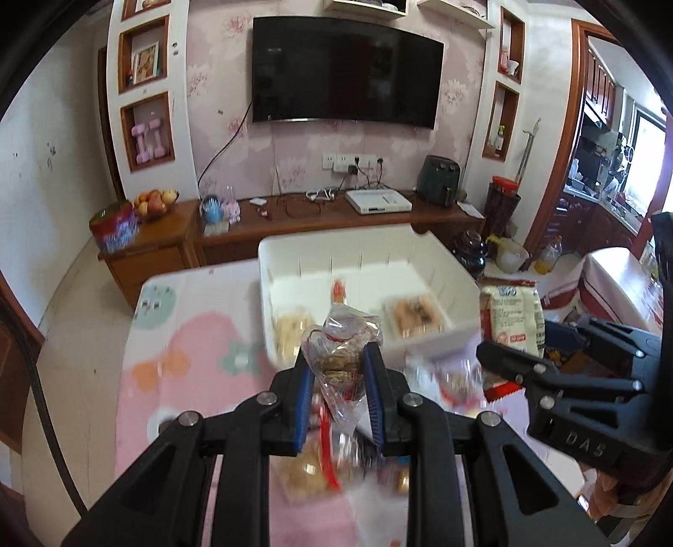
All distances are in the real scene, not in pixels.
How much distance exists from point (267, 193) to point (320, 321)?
49.73 inches

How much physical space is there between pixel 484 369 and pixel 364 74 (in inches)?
58.26

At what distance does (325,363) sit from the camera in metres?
0.115

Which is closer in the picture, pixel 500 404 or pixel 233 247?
pixel 500 404

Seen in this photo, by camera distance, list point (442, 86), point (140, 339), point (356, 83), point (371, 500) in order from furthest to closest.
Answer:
1. point (442, 86)
2. point (356, 83)
3. point (140, 339)
4. point (371, 500)

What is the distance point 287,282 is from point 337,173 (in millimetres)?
1215

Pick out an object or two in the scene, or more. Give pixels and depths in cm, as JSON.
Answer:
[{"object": "pink tablecloth", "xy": [190, 378], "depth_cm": 31.8}, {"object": "white bin", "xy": [420, 270], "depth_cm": 50.0}]

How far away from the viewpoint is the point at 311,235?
17.24 inches

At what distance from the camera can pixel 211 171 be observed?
4.085 feet

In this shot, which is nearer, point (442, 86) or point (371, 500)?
point (371, 500)

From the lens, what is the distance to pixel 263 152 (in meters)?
1.266

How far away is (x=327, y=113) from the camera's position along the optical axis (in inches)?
45.72

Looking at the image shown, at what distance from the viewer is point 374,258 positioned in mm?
506

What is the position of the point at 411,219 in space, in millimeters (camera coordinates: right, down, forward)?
(422, -362, 1350)

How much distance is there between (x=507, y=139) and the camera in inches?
55.89

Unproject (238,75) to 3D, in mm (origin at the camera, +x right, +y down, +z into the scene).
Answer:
(-490, -1064, 922)

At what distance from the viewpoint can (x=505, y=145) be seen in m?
1.464

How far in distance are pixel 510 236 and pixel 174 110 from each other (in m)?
2.380
